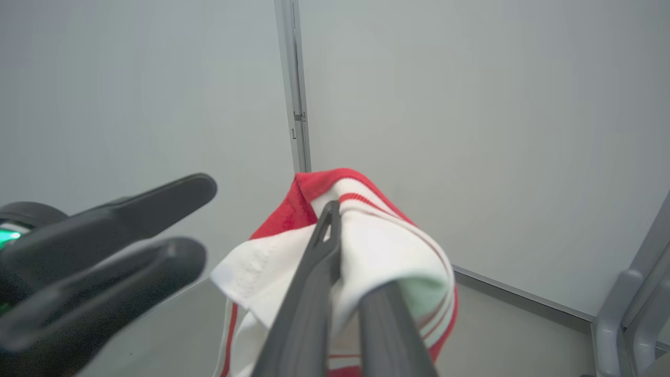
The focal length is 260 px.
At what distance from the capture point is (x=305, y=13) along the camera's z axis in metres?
0.79

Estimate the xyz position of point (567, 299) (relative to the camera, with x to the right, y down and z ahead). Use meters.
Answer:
(0.588, 0.279, 0.619)

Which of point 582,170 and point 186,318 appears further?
point 186,318

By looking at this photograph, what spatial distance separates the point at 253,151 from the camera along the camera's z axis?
79.3 centimetres

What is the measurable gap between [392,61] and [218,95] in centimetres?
47.6

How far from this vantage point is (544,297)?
65.2 centimetres

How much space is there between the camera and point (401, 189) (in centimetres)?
81.1

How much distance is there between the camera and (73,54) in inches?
17.67

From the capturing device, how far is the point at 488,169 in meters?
0.64

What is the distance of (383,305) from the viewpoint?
0.205 ft

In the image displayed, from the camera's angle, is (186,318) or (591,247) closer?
(591,247)

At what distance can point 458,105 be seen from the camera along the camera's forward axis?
0.63 m

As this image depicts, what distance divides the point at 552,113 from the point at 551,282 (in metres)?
0.42

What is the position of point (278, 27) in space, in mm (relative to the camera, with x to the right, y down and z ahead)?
(-164, -475, 747)

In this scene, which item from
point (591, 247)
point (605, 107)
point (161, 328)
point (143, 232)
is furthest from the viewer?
point (161, 328)

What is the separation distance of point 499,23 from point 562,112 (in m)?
0.23

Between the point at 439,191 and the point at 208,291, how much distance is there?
0.79 m

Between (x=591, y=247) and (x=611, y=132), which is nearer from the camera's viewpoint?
(x=611, y=132)

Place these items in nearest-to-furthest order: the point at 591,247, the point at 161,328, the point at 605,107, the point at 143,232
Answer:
1. the point at 143,232
2. the point at 605,107
3. the point at 591,247
4. the point at 161,328

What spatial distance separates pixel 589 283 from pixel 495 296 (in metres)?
0.24

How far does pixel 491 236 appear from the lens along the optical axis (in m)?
0.69

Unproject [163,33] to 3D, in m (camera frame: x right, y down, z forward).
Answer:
(-0.375, -0.340, 0.545)

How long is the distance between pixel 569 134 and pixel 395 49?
1.456ft
